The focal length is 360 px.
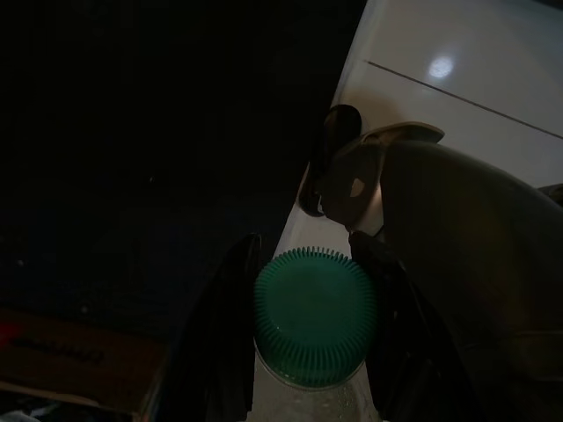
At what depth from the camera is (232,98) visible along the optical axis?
0.515m

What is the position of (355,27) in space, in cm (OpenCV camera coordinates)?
(10.3, -26.3, 51.9)

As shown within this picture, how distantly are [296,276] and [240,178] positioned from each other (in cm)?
47.3

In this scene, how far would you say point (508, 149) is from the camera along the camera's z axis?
58.0 centimetres

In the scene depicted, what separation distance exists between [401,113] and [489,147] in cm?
15.9

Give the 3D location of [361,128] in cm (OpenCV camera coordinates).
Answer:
(11.6, -12.3, 55.0)

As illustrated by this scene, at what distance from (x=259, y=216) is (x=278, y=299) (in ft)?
1.583

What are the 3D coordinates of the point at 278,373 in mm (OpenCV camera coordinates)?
(-2, 37, 80)

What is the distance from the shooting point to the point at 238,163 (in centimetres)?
54.3

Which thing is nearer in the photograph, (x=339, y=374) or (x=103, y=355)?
(x=339, y=374)

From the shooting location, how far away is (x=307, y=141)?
0.544 metres

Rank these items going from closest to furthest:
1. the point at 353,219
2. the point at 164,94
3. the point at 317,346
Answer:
1. the point at 317,346
2. the point at 353,219
3. the point at 164,94

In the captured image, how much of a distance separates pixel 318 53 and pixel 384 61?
103 millimetres

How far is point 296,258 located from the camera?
0.090m

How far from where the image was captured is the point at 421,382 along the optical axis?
0.069m

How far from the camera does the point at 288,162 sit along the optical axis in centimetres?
54.9

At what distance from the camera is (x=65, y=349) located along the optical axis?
0.531m

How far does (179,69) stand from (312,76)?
7.49 inches

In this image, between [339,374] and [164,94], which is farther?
[164,94]

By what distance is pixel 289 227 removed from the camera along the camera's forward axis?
0.572 m

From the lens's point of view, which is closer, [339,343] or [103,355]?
[339,343]

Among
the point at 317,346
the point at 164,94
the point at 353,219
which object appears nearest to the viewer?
the point at 317,346

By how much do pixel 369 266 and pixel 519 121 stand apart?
24.30 inches
